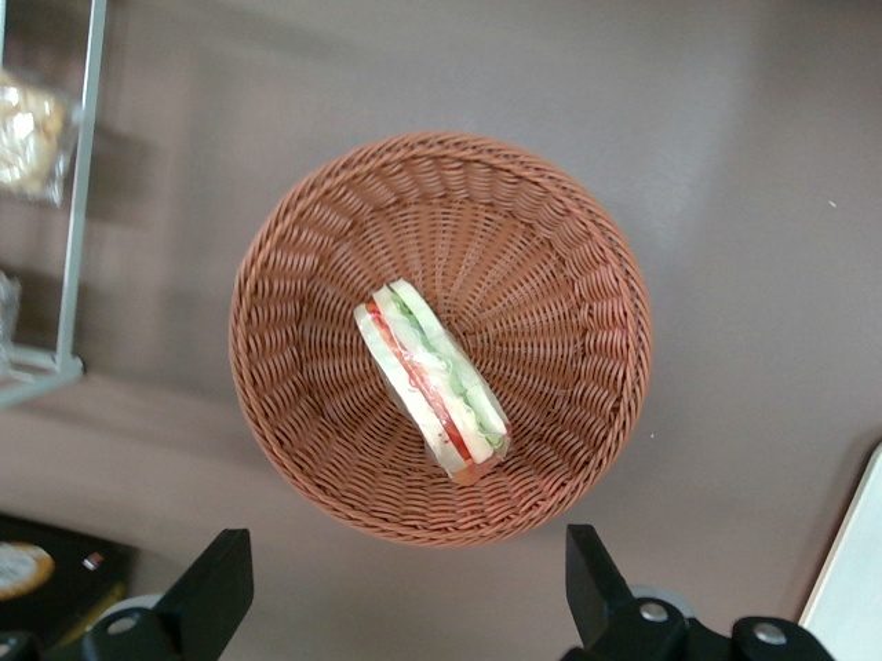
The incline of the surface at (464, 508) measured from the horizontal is 60°.
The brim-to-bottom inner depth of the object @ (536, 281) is 4.4cm.
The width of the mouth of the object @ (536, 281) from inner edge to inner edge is 27.3cm.
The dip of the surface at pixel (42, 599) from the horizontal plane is 88°.
